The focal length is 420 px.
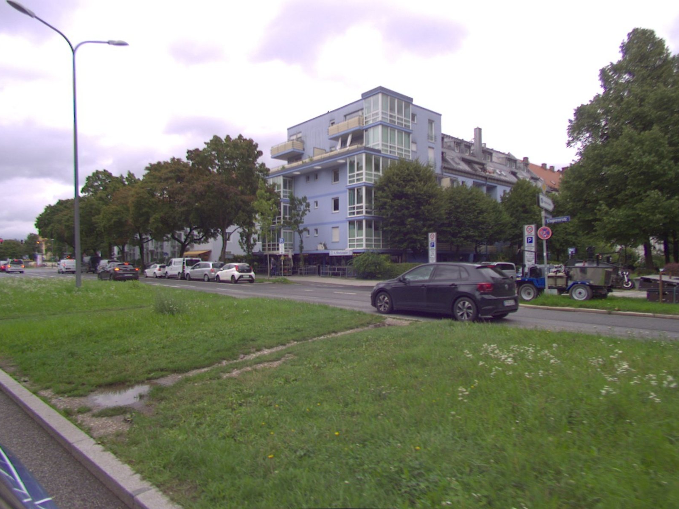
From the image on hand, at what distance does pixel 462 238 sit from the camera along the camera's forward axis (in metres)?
40.9

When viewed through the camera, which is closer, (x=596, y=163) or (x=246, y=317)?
(x=246, y=317)

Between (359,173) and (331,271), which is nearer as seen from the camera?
(359,173)

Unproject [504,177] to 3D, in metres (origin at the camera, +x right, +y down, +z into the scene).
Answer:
(21.20, -9.54, 54.05)

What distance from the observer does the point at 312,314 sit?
10478mm

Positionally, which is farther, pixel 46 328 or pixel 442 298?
pixel 442 298

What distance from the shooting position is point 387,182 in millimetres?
34510

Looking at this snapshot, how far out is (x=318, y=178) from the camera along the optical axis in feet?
140

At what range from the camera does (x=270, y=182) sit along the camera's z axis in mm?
46563

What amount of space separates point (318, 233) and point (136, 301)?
2909 cm

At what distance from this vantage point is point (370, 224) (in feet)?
124

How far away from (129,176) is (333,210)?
34.2m

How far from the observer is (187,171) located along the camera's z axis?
1565 inches

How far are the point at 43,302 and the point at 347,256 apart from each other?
1113 inches

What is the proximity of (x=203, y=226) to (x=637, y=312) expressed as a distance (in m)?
43.1

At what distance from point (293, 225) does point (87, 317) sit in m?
29.4

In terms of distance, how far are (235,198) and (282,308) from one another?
34.3 meters

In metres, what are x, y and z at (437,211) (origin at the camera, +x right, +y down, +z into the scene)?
(8.17, -3.49, 35.10)

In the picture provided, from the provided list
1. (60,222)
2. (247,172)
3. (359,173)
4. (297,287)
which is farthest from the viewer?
(60,222)

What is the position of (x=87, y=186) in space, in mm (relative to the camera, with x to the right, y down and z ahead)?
(-38118, -9986, 64401)

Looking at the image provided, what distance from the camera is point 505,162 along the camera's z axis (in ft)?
196

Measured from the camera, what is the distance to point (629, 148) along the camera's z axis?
25.3 meters

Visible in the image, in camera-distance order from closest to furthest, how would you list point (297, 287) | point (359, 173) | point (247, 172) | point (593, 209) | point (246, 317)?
point (246, 317) → point (297, 287) → point (593, 209) → point (359, 173) → point (247, 172)
